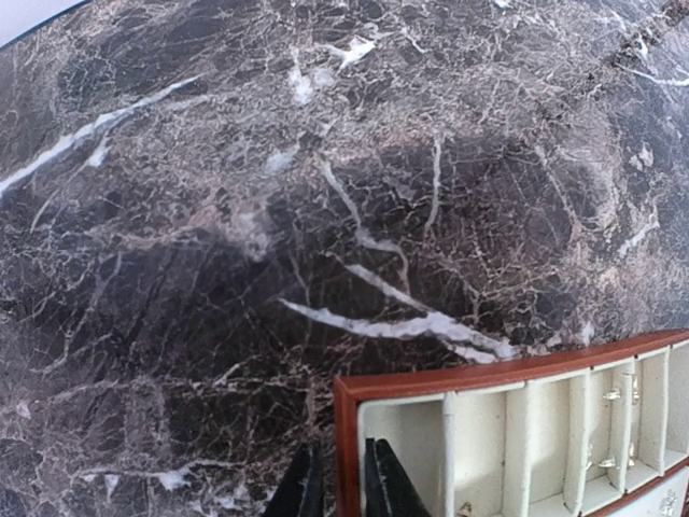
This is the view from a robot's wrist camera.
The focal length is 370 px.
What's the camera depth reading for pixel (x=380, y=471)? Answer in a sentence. The distance from the camera to pixel (x=380, y=471) is 0.072 metres.
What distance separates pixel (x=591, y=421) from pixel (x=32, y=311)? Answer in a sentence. Pixel (x=591, y=421) and pixel (x=32, y=311) are 0.203 metres apart.
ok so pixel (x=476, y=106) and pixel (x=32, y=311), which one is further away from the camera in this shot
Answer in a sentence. Of pixel (x=476, y=106) and pixel (x=32, y=311), the more distant from the viewpoint is pixel (x=476, y=106).
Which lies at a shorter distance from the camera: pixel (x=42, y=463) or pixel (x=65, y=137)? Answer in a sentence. Between pixel (x=42, y=463) and pixel (x=65, y=137), the one closer to the camera is pixel (x=42, y=463).
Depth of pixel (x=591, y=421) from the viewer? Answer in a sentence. Pixel (x=591, y=421) is at a depth of 0.104 metres.
